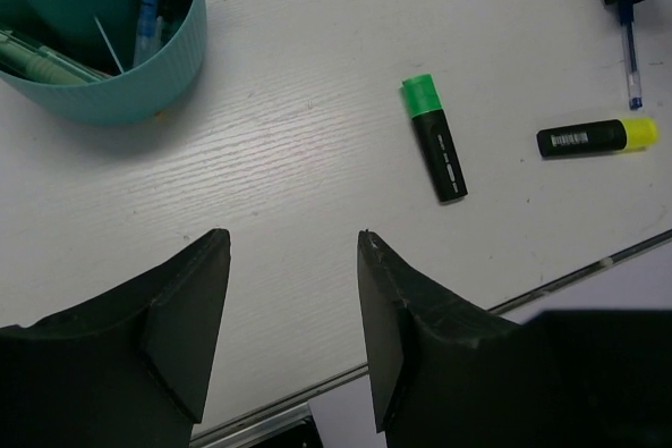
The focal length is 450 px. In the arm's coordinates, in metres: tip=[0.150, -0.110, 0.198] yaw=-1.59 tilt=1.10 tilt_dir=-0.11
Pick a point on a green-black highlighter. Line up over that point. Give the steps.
Green-black highlighter: pixel (420, 94)
Where the gripper would land: (259, 264)
Error right in the picture ~ 0.126 m
Error up in the picture ~ 0.136 m
Picture right, in the arm's axes = (cos(yaw), sin(yaw)) = (cos(-1.59), sin(-1.59)) = (-0.019, -1.000)
Picture up, in the arm's axes = (-sin(yaw), cos(yaw)) = (1.000, -0.019)
Move = error right * picture right + error up * picture up = 0.126 * (-0.019, -1.000) + 0.136 * (1.000, -0.019) = (0.134, -0.129) m
Target = tip + move = (0.150, -0.110) + (0.134, -0.129) = (0.284, -0.239) m
Distance to move = sqrt(0.134**2 + (-0.129)**2) = 0.186 m
Already lined up (within 0.02 m)? 0.186 >= 0.02, so no
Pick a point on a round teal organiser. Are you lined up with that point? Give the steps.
Round teal organiser: pixel (87, 19)
Where the gripper would land: (259, 264)
Error right in the picture ~ -0.109 m
Error up in the picture ~ 0.135 m
Picture right, in the arm's axes = (cos(yaw), sin(yaw)) = (cos(-1.59), sin(-1.59)) = (-0.019, -1.000)
Picture up, in the arm's axes = (-sin(yaw), cos(yaw)) = (1.000, -0.019)
Move = error right * picture right + error up * picture up = -0.109 * (-0.019, -1.000) + 0.135 * (1.000, -0.019) = (0.137, 0.106) m
Target = tip + move = (0.150, -0.110) + (0.137, 0.106) = (0.287, -0.004) m
Distance to move = sqrt(0.137**2 + 0.106**2) = 0.173 m
Lined up (within 0.02 m)? 0.173 >= 0.02, so no
